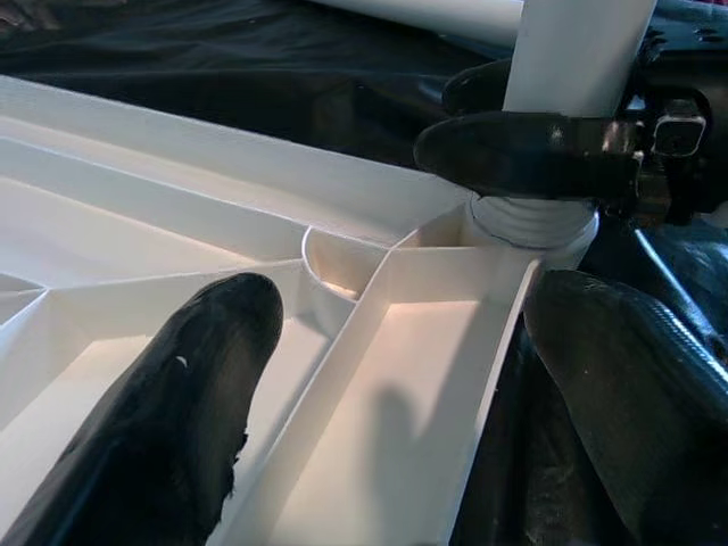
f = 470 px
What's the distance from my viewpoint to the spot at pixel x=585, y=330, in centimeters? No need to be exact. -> 8 centimeters.
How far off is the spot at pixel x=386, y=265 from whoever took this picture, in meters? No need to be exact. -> 0.18 meters.
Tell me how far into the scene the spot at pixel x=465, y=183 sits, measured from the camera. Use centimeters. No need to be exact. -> 17 centimeters.
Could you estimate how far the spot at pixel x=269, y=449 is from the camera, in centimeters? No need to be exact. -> 15 centimeters.
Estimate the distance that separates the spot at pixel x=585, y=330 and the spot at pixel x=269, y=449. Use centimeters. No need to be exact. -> 11 centimeters.
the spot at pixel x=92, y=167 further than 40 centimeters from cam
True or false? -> False.
